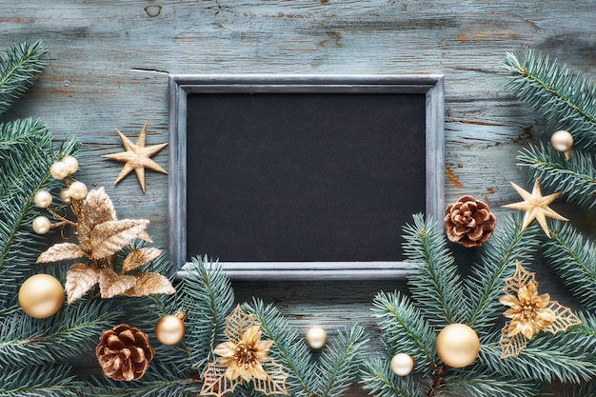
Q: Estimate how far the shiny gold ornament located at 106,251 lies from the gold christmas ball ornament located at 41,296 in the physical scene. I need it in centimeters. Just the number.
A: 6.8
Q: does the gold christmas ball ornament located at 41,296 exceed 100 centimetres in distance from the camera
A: no
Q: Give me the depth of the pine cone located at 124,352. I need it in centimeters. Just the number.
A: 60.7
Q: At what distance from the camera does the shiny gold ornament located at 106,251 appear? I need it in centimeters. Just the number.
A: 61.3
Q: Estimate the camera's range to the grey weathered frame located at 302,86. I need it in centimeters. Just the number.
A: 66.3
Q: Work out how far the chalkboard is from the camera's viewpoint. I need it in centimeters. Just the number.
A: 67.1
